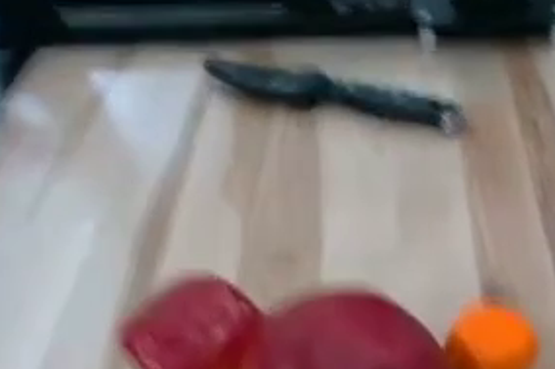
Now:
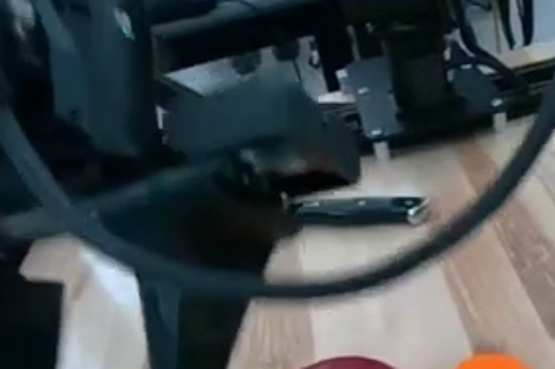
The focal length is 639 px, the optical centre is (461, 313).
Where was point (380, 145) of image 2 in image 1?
[425, 31]
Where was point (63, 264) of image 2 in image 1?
[70, 88]
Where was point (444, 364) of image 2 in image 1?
[450, 297]
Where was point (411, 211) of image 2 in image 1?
[445, 116]
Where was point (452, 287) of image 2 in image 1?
[472, 212]
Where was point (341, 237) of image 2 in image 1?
[367, 130]
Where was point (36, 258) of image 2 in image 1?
[41, 73]
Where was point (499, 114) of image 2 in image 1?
out of view
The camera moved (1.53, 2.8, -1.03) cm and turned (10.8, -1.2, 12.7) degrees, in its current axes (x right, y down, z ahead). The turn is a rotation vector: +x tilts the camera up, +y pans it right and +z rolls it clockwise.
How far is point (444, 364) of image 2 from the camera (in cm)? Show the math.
In image 1: (450, 297)
Lens distortion: small
With the camera's turn undone = (450, 297) rotated by (-10.8, 1.2, -12.7) degrees = (473, 419)
Shift in y = 419 − 364 = 55 px
Pixels from centre = 419 − 313 = 106 px
Depth = (focal length × move down − pixels from centre × move ahead) / shift = (639 × 2.8 − 106 × (-1.03)) / 55 = (1789.2 − (-109.18)) / 55 = 1898.38 / 55 = 34.5 cm
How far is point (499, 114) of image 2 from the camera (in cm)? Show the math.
In image 1: out of view, so can't triangulate
Depth ≈ 54.8 cm
